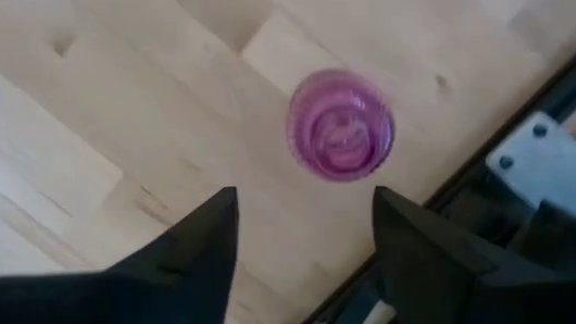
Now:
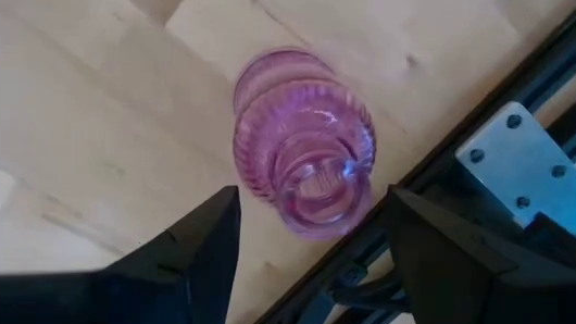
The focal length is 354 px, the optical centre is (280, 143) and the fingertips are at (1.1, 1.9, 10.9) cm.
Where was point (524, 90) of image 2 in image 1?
[548, 104]
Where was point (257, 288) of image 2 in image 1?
[306, 289]
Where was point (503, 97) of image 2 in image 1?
[530, 111]
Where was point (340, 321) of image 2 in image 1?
[394, 321]
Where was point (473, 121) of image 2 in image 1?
[504, 133]
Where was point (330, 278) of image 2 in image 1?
[373, 278]
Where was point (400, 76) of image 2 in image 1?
[432, 94]
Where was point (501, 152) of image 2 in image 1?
[530, 159]
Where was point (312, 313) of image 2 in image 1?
[353, 309]
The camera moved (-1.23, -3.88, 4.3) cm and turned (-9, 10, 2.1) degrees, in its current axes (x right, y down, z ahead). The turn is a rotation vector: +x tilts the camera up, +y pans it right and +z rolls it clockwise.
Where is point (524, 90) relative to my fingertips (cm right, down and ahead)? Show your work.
In image 1: (548, 104)
Lens distortion: small
Corrected for the turn = (548, 104) rotated by (9, -10, -2.1) degrees = (465, 45)
Parallax in x = 465 − 524 = -59 px
Pixels from centre = 465 − 280 = 185 px
Depth = (focal length × move right − pixels from centre × move ahead) ÷ parallax = (354 × (-1.23) − 185 × 4.3) ÷ (-59) = (-435.42 − 795.5) ÷ (-59) = -1230.92 ÷ (-59) = 20.9 cm
Right of the camera ≈ 14.6 cm
Down from the camera ≈ -3.1 cm
Offset = (right, down, depth) − fingertips = (14.6, -3.1, 20.9) − (1.1, 1.9, 10.9) = (13.5, -5.0, 10.0) cm
Would the fingertips close on that exact spot? no
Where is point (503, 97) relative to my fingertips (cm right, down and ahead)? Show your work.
In image 1: (530, 111)
Lens distortion: small
Corrected for the turn = (530, 111) rotated by (9, -10, -2.1) degrees = (450, 52)
Parallax in x = 450 − 503 = -53 px
Pixels from centre = 450 − 280 = 170 px
Depth = (focal length × move right − pixels from centre × move ahead) ÷ parallax = (354 × (-1.23) − 170 × 4.3) ÷ (-53) = (-435.42 − 731) ÷ (-53) = -1166.42 ÷ (-53) = 22.0 cm
Right of the camera ≈ 14.0 cm
Down from the camera ≈ -2.9 cm
Offset = (right, down, depth) − fingertips = (14.0, -2.9, 22.0) − (1.1, 1.9, 10.9) = (12.9, -4.8, 11.1) cm
Would the fingertips close on that exact spot? no
